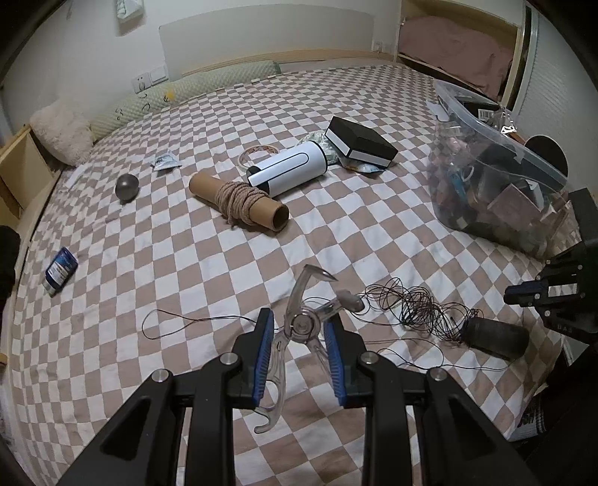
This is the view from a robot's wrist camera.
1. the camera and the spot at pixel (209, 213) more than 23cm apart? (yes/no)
yes
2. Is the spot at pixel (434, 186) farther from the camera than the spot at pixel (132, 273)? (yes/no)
yes
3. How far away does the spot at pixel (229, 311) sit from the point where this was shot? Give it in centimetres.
approximately 27cm
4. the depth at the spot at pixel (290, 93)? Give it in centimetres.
approximately 67cm
